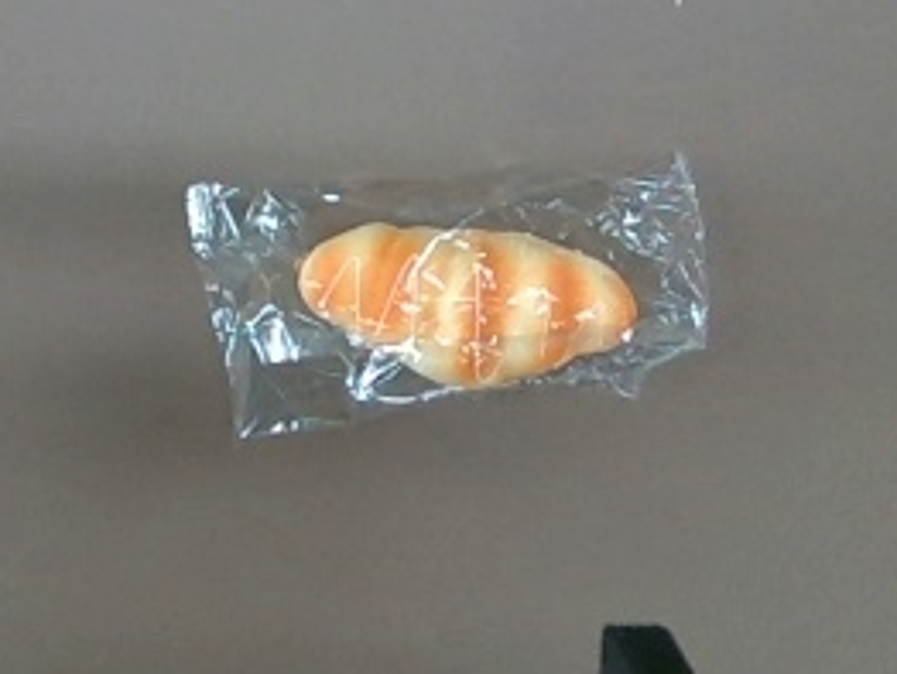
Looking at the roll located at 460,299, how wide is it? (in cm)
Roughly 6.2 centimeters.
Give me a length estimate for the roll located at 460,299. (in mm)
Roughly 132 millimeters.
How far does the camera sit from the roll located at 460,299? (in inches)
Roughly 20.0 inches.
